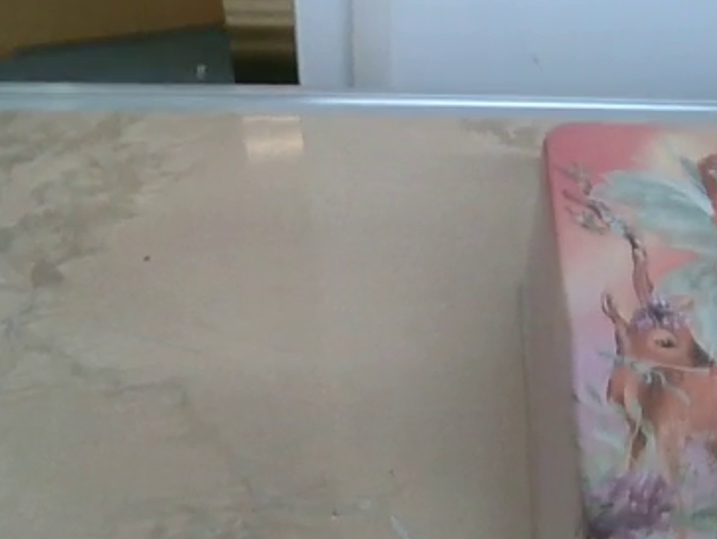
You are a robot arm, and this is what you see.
> Roughly how far is point (461, 101) from point (421, 429) in the actual scene?
9.2 inches
> Roughly how far is point (281, 24) from point (546, 409) in the actual scene?
14.7 inches
> Roughly how far is point (160, 121) from point (542, 482) in the actual scene?
12.1 inches
> Which is at a greater distance from the camera, point (281, 24) or point (546, 409)?
point (281, 24)
> I want the one farther from the camera, point (72, 502) or point (461, 101).
point (461, 101)
> Point (160, 121) closer than point (542, 482)? Answer yes or no.
no
